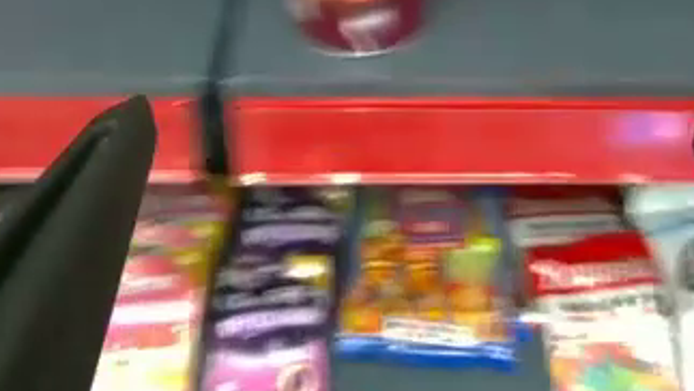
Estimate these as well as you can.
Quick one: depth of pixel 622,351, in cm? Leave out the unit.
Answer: 64.4
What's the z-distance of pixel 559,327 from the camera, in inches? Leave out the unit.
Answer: 25.7
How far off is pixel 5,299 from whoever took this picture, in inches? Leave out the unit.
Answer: 3.4
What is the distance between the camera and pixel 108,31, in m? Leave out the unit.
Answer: 0.339
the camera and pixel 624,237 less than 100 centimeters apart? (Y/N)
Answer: Y
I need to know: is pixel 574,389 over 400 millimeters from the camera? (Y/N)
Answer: Y
